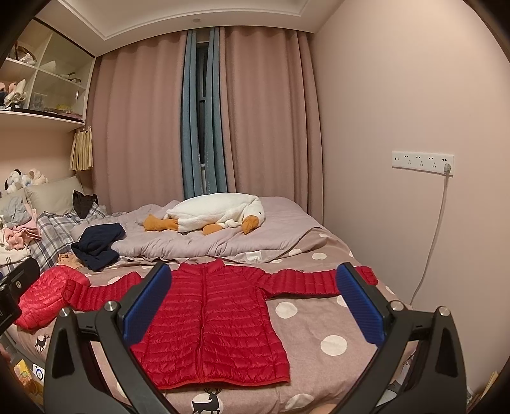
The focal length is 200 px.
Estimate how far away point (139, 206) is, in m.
1.615
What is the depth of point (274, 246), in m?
0.903
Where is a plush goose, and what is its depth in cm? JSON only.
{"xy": [211, 213], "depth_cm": 106.3}
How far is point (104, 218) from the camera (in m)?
1.197
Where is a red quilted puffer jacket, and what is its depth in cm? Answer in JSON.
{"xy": [211, 331], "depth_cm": 40.0}
